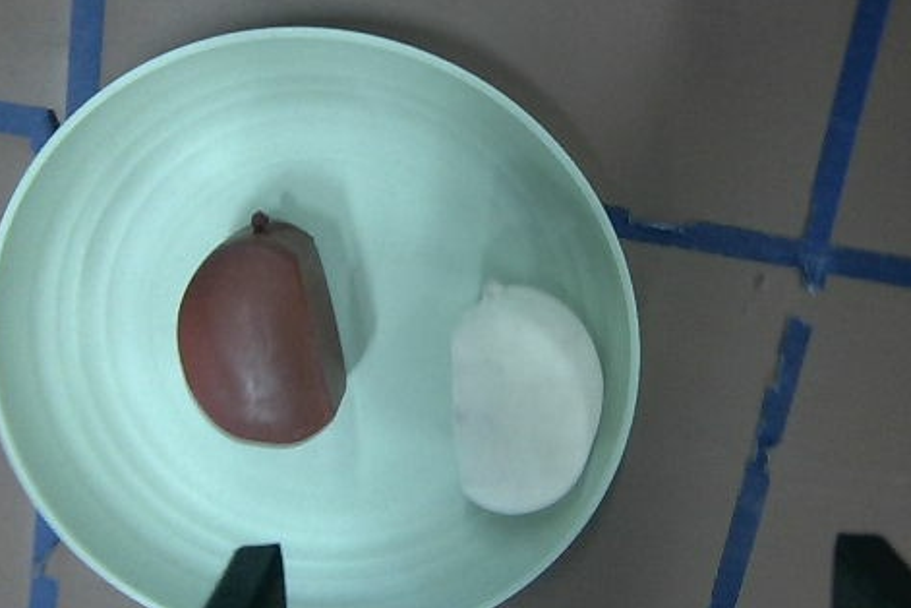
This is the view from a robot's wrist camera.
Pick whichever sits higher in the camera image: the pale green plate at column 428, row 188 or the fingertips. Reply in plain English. In the camera image, the pale green plate at column 428, row 188 appears higher than the fingertips.
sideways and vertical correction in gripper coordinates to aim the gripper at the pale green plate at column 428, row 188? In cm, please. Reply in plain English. To center the pale green plate at column 428, row 188 on the tool axis, the gripper moves 3.1 centimetres left and 6.0 centimetres up.
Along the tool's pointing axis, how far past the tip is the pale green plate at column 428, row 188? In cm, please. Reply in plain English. The forward distance from the fingertips along the gripper's pointing direction to the pale green plate is 13.1 centimetres.
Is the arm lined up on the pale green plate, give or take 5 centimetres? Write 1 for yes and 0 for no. 0
